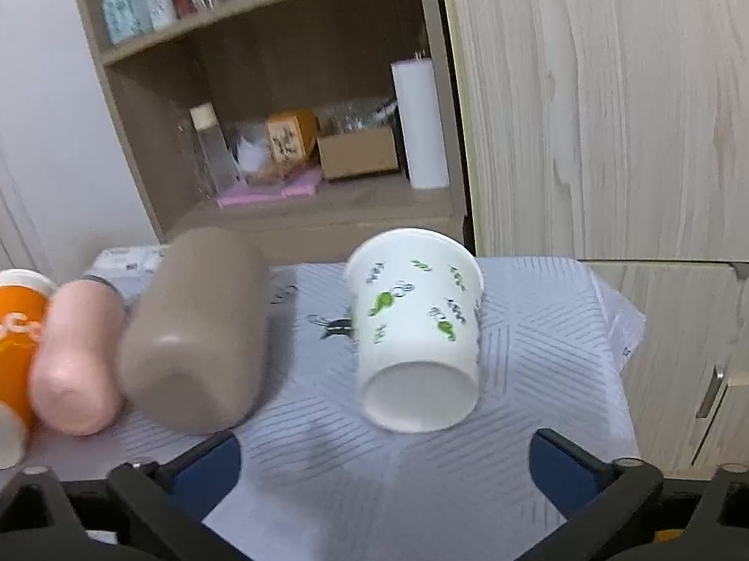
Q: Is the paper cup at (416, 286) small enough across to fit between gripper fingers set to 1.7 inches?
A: Nope
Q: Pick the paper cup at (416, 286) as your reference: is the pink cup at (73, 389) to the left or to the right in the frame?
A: Left
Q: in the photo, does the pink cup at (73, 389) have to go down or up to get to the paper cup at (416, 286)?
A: Up
